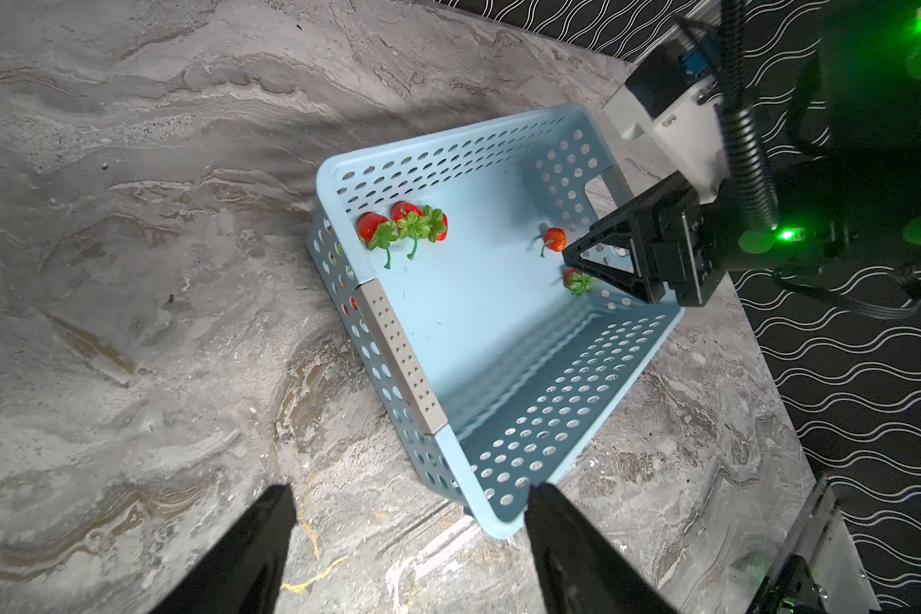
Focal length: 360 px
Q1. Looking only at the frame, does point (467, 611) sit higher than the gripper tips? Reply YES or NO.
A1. NO.

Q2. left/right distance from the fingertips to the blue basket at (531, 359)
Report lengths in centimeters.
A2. 11.0 centimetres to the right.

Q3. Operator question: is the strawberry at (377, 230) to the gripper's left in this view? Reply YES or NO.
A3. YES.

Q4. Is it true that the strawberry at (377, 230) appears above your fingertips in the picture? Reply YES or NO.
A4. YES.

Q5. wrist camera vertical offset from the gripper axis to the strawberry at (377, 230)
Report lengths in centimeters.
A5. 1.3 centimetres up.

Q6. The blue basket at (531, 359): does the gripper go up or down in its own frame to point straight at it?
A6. Down.

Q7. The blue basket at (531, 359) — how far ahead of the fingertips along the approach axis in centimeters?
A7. Approx. 21.9 centimetres.

